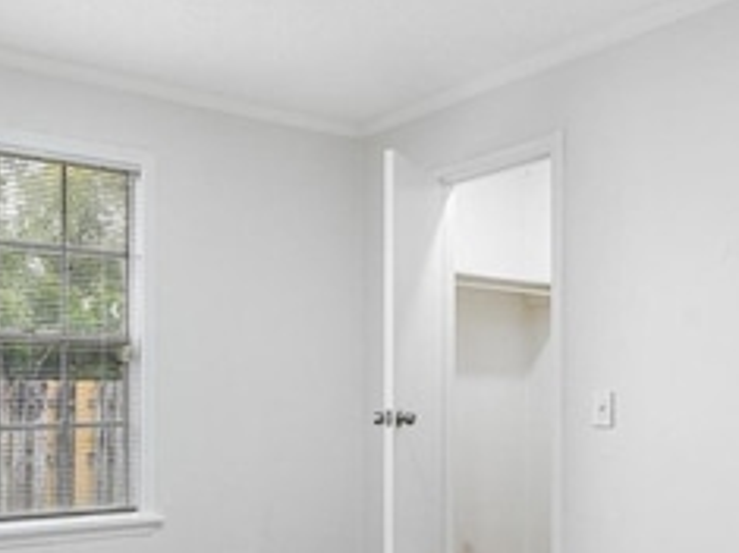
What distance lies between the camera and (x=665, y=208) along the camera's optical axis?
133 inches

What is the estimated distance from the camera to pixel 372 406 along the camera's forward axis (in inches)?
181

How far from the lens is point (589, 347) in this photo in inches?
139

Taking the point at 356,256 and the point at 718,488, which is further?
the point at 356,256

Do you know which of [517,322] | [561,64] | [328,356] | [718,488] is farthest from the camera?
[517,322]

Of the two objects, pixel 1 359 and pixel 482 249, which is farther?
pixel 482 249

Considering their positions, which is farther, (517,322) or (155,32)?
(517,322)

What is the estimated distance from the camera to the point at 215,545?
156 inches

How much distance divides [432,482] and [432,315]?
29.5 inches

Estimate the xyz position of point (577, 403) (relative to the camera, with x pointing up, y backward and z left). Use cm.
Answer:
(-51, -354, -78)

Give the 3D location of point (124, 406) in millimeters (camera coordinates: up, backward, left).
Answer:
(-578, -3843, 1085)

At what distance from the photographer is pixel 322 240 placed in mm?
4568

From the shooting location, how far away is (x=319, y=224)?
4.57m

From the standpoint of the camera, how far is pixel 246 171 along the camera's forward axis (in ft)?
14.2

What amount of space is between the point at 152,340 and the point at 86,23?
4.26ft

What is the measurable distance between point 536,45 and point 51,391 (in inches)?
94.2

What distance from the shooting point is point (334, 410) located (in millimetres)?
4510

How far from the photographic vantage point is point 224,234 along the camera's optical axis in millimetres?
4191

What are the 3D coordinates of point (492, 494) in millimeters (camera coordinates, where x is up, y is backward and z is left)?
(-1266, -5146, -688)

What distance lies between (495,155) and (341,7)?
1.02 meters

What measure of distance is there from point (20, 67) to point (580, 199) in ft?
7.45

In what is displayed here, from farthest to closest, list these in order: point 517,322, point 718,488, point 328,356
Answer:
point 517,322 > point 328,356 > point 718,488

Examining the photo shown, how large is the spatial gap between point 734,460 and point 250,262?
224 centimetres
